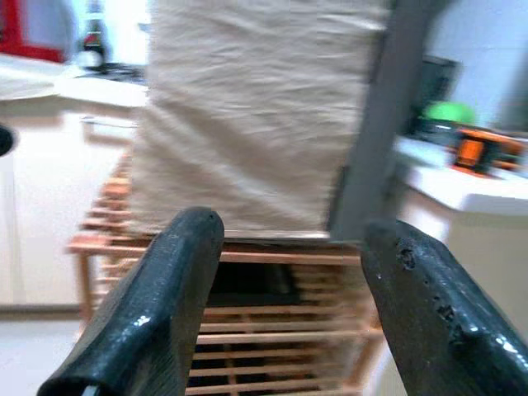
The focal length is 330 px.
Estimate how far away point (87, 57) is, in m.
1.112
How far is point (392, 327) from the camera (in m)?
0.082
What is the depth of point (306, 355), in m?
0.856
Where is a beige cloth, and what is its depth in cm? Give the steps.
Location: (252, 115)
Opposite edges: (142, 116), (360, 116)
Size in pixels = 360 - 142 = 218 px
Actual size ~ 30.6 cm
Distance = focal length * actual size / size in pixels = 330 * 30.6 / 218 = 46.3 cm
